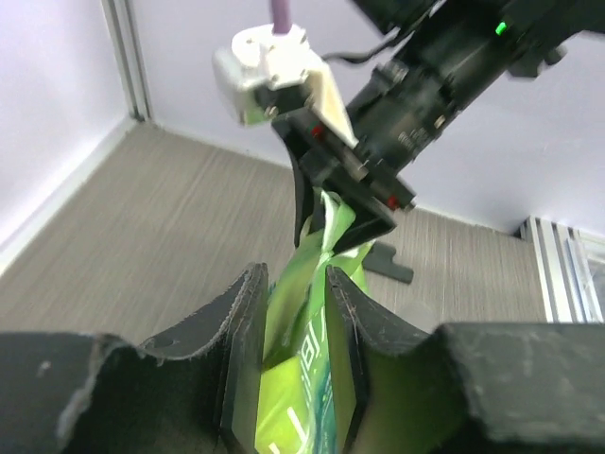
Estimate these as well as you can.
the spot at column 30, row 194 z distance from camera: 501 mm
depth at the spot at column 541, row 89: 488 mm
the spot at column 346, row 168 camera depth: 216 mm
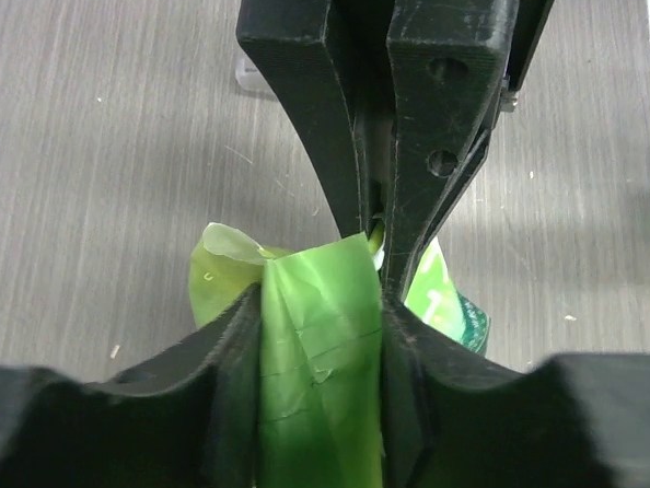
the spot at column 428, row 166 z distance from camera: 117 mm
depth at the spot at column 418, row 419: 72 mm
the spot at column 362, row 464 camera depth: 121 mm
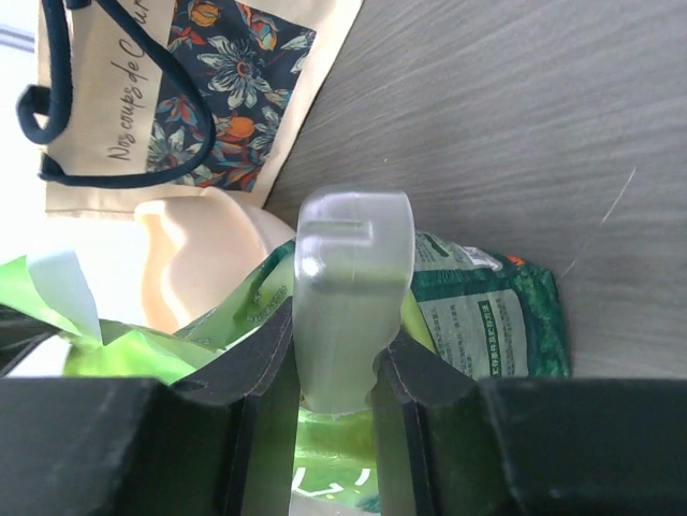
the spot at column 430, row 43 z distance from camera: 325 mm
depth at the spot at column 221, row 25: 402 mm
the spot at column 507, row 416 camera depth: 33 mm
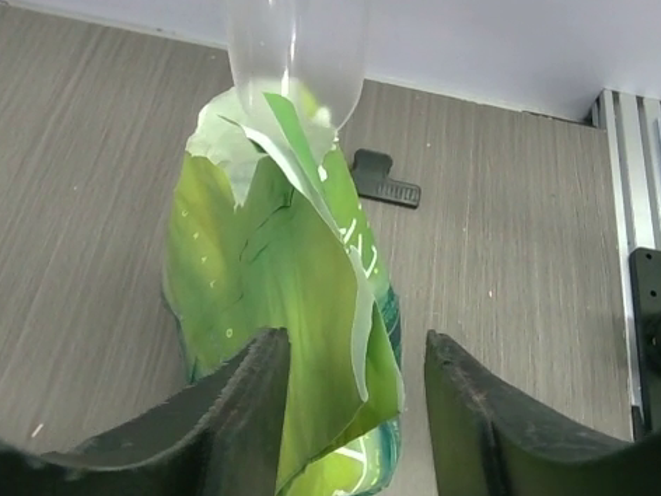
the spot at column 527, row 16 z distance from camera: 566 mm
depth at the spot at column 23, row 180: 503 mm
the spot at column 520, row 93 camera depth: 647 mm
